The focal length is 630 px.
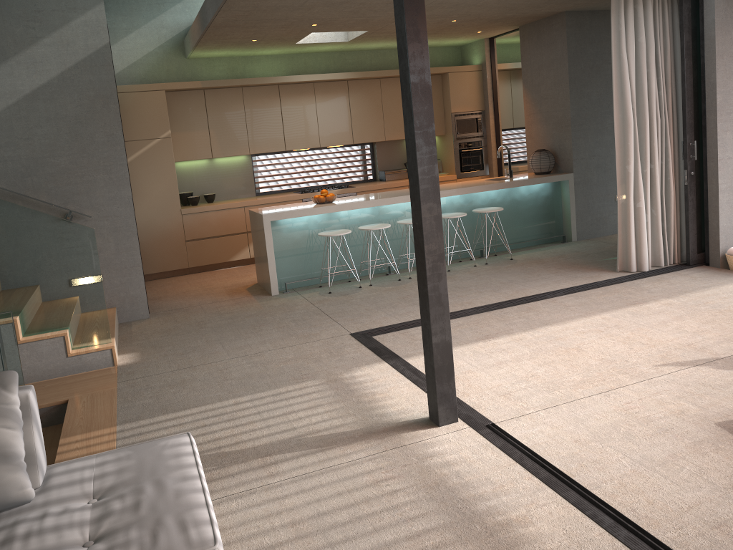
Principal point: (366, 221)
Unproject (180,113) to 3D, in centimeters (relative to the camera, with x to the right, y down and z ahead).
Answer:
(-253, -147, 859)

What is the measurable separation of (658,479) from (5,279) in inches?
180

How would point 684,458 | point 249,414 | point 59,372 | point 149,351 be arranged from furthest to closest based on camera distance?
point 149,351
point 59,372
point 249,414
point 684,458

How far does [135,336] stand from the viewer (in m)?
5.86

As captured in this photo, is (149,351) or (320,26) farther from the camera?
(320,26)

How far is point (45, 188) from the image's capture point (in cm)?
605

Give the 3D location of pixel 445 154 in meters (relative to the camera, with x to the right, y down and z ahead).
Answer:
(1.27, -1.09, 10.17)

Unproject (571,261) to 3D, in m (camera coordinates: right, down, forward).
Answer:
(2.34, 0.45, 7.20)

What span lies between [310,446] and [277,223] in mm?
3895

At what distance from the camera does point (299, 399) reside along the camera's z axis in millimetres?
4075

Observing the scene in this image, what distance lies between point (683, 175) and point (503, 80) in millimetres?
4362

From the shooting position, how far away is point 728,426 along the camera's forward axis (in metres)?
3.26

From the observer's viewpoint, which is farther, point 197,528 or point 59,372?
point 59,372

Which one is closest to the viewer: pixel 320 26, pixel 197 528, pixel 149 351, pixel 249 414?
pixel 197 528

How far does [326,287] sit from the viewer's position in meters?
7.10

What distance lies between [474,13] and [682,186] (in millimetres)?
3071

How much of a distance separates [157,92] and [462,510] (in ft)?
23.0

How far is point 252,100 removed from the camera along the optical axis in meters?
8.92

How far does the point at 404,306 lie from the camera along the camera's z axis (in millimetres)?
6022

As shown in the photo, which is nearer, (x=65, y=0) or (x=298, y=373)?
(x=298, y=373)

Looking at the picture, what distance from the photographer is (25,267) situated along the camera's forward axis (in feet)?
16.0

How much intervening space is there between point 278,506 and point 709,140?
5528mm

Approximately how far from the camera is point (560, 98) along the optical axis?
8288 mm
